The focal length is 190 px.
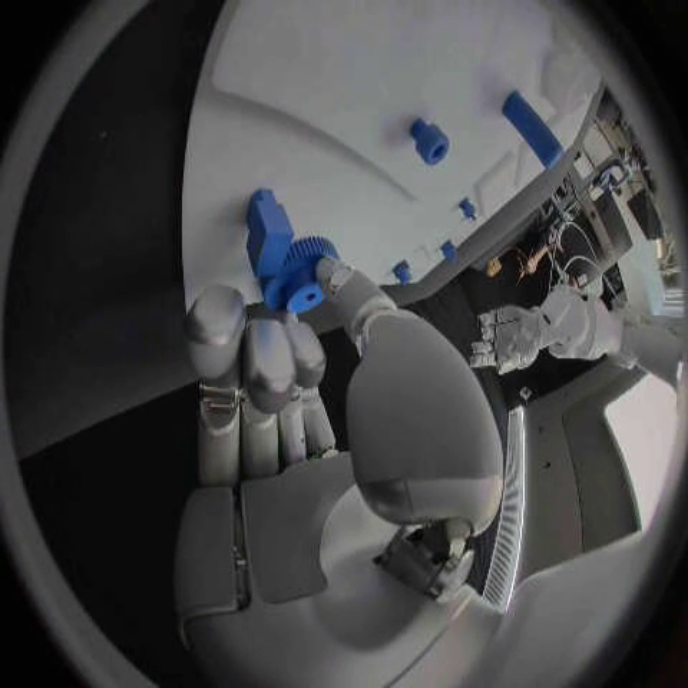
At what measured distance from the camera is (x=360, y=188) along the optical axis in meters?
0.10

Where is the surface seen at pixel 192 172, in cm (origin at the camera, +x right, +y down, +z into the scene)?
(-5.3, -5.0, 4.8)

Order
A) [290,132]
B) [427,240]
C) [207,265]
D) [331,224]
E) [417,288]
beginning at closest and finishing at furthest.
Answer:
[290,132] < [207,265] < [331,224] < [427,240] < [417,288]

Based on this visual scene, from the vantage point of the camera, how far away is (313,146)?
0.212 feet

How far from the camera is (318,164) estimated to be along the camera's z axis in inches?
2.87

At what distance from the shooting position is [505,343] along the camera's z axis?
0.25 m

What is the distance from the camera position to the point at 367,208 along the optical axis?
0.377 feet

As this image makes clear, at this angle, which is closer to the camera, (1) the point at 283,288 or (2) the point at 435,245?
(1) the point at 283,288

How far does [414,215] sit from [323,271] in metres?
0.10

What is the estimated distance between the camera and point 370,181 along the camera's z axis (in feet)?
0.31

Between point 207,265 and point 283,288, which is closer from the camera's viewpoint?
point 207,265

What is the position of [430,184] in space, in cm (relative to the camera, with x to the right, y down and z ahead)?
(6.9, -9.5, 11.5)

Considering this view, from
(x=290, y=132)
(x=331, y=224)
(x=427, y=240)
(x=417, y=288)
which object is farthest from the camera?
(x=417, y=288)

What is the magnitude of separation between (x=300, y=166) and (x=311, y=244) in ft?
0.15

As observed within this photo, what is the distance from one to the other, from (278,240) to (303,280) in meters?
0.05

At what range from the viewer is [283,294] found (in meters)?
0.13

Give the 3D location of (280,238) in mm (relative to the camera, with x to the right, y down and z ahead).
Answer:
(-22, -32, 67)

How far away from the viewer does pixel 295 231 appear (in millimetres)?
104

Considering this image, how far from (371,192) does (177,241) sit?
4.39 inches

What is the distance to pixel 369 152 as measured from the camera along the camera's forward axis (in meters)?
0.07

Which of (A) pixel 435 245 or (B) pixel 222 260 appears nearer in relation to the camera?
(B) pixel 222 260

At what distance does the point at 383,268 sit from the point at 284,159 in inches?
6.98

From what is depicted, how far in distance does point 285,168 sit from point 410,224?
0.13m
